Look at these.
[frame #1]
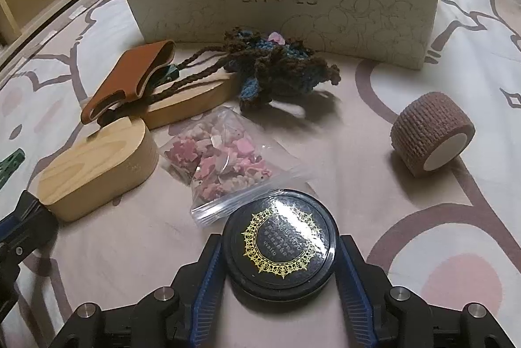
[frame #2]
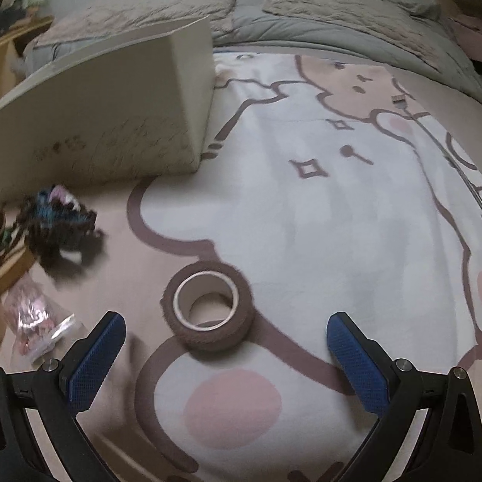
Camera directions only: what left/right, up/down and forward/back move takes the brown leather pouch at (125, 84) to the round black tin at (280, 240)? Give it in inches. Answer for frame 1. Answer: right: 3.8, down: 3.2 and back: 1.7
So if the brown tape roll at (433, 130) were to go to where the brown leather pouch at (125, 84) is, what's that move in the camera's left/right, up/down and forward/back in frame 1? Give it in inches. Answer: left: 6.6, up: 1.4 and forward: 1.4
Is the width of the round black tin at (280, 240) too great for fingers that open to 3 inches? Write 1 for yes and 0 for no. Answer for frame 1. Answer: 0
